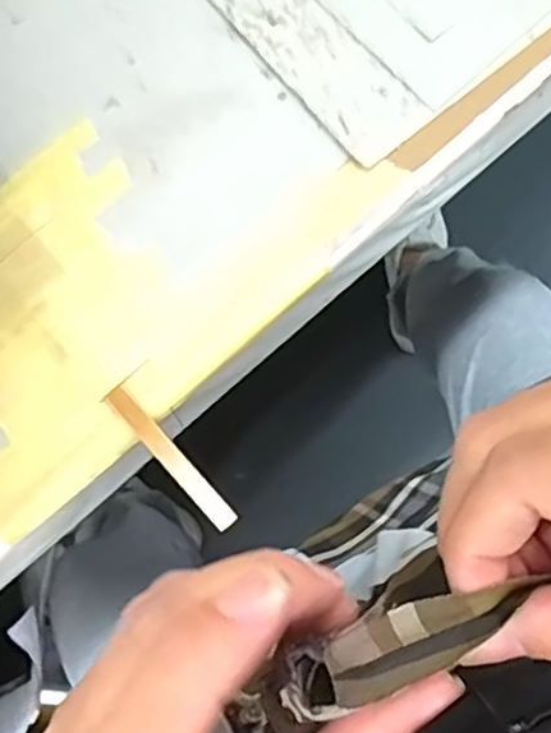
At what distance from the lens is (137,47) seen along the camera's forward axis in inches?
15.66

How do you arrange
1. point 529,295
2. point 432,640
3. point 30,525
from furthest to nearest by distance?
point 529,295 > point 30,525 > point 432,640

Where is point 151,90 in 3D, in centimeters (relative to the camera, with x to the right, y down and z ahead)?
(-5.9, -13.2, 39.2)

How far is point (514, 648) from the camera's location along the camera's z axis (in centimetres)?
18.5

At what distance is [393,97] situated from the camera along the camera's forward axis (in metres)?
0.381

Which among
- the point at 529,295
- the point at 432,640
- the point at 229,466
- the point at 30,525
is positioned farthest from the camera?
the point at 229,466

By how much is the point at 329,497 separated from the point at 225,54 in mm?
778

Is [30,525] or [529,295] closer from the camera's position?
[30,525]

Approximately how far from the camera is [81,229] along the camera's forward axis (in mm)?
380

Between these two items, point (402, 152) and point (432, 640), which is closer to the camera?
point (432, 640)

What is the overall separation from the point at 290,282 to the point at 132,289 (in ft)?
0.239

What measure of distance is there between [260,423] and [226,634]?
3.094 feet

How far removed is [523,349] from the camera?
594 millimetres

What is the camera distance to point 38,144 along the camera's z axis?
1.292ft

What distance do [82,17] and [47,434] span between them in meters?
0.207

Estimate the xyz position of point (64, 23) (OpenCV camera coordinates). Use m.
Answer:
(-0.104, -0.169, 0.406)

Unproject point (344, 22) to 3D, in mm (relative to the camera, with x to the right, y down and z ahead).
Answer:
(33, -166, 390)

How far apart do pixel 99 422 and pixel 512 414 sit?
8.79 inches

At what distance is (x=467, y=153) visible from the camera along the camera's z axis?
15.13 inches

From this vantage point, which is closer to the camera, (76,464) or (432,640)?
(432,640)

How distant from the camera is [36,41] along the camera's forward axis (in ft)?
1.330

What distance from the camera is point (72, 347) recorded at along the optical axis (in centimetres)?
37.0

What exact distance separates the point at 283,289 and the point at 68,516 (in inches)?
5.74
